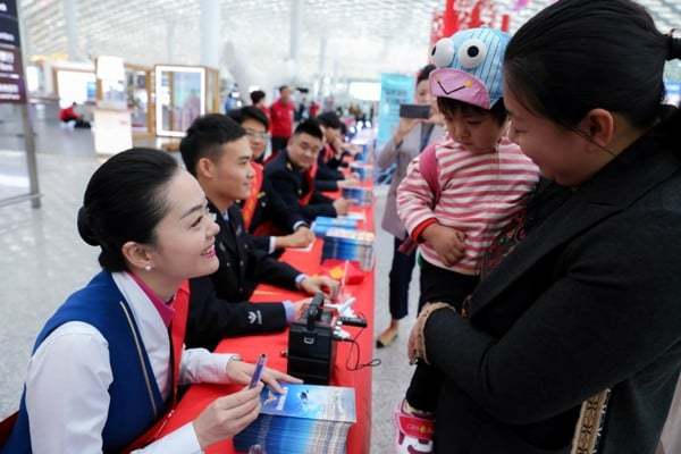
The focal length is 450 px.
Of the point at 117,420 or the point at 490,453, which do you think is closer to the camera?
the point at 490,453

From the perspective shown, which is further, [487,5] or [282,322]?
[487,5]

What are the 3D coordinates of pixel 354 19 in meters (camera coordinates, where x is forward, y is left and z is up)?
(21.58, -0.68, 9.94)

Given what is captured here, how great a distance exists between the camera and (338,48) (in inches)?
1146

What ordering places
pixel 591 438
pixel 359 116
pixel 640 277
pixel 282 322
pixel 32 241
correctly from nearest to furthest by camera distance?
1. pixel 640 277
2. pixel 591 438
3. pixel 282 322
4. pixel 32 241
5. pixel 359 116

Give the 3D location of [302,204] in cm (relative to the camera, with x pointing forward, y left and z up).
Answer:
(354, 30, 17)

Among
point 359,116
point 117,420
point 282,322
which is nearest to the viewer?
point 117,420

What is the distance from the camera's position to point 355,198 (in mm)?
3887

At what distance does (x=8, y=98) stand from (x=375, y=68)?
29791mm

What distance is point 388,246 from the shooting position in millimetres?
4645

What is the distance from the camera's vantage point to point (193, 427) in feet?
2.89

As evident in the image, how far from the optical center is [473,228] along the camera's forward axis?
1.05m

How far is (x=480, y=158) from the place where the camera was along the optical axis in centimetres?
109

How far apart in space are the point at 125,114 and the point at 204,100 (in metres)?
1.76

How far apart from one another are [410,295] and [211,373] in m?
2.60

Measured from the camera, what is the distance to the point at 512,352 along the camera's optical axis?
595 mm

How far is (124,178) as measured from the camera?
942 mm

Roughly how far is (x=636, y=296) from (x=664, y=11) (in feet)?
53.1

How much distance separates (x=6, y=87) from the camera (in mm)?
4246

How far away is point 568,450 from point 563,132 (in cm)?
45

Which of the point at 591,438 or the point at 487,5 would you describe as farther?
the point at 487,5

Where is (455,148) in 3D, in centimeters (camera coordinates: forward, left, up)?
(114, -29, 20)

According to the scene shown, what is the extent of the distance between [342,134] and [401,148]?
5920mm
